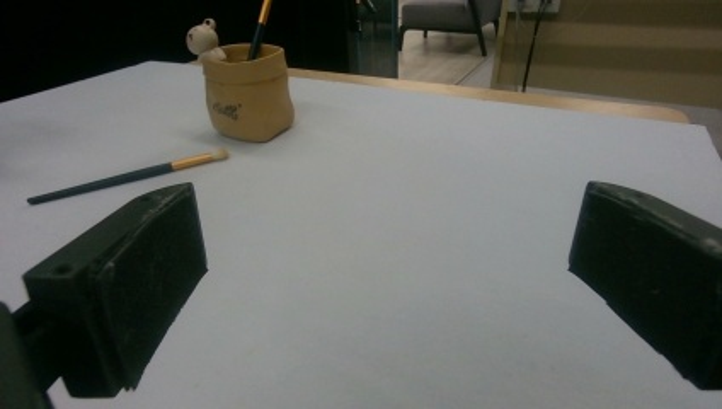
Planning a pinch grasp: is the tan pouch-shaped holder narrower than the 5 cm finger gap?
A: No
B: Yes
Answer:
A
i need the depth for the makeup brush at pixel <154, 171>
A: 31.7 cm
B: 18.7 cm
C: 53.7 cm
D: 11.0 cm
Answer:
A
